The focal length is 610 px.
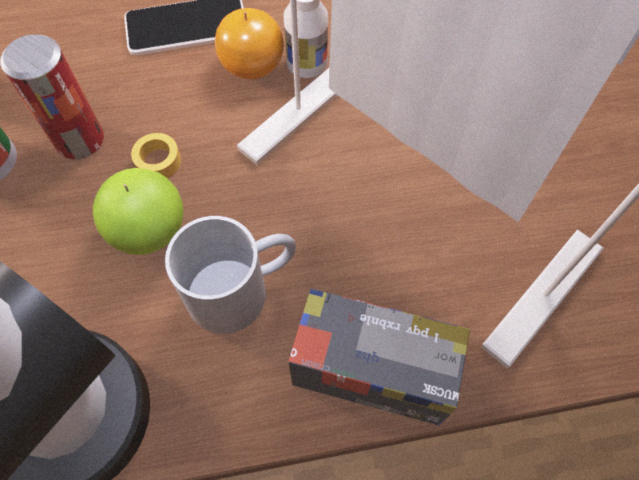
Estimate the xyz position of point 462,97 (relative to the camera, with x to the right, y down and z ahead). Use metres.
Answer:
(0.106, -0.106, 0.456)

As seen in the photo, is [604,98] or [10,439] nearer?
[10,439]

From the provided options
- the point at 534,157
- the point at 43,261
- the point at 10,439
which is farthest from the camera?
the point at 43,261

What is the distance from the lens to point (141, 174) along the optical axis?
0.565 m

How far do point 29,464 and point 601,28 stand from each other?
50.9 cm

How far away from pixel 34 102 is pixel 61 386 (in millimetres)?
302

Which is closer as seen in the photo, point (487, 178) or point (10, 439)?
point (10, 439)

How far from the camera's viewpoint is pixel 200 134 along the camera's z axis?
0.673m

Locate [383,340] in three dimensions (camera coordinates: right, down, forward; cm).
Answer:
(5.1, 8.0, 48.8)

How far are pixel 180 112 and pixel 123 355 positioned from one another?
29.1cm

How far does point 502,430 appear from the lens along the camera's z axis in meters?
1.189

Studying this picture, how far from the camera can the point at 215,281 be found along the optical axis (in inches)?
23.26

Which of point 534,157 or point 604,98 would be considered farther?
point 604,98

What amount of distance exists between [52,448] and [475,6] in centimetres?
43.6

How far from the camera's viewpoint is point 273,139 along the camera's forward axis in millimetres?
655

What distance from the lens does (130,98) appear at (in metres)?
0.696

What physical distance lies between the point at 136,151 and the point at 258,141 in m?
0.127

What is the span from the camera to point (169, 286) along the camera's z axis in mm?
592

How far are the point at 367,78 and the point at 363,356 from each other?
0.233 m

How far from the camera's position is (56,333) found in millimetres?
380

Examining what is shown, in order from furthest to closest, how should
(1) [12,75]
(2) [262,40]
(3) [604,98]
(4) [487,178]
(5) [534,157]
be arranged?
(3) [604,98] > (2) [262,40] > (1) [12,75] > (4) [487,178] > (5) [534,157]

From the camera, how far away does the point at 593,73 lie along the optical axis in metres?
0.362

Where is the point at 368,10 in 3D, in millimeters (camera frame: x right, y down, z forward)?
(37, -174, 463)
